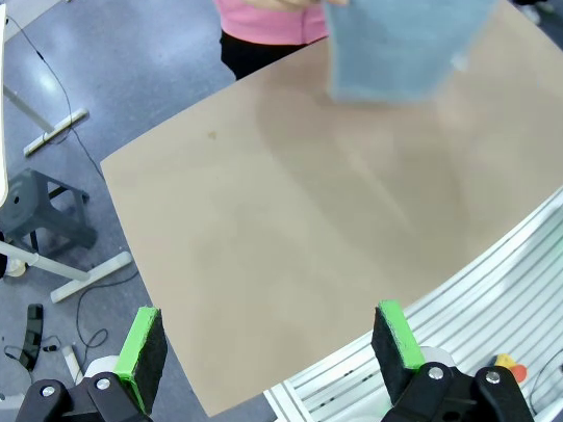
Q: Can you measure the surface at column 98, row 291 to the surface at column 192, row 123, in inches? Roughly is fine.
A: About 49 inches, straight-line.
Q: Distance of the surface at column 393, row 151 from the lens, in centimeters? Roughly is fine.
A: About 72 centimeters.
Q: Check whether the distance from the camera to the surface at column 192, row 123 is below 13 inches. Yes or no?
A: no
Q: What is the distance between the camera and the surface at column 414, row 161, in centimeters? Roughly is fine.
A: About 71 centimeters from the camera.
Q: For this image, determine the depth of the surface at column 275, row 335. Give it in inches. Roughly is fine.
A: Looks like 25 inches.
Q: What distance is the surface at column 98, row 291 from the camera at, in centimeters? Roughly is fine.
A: Depth: 165 centimeters.
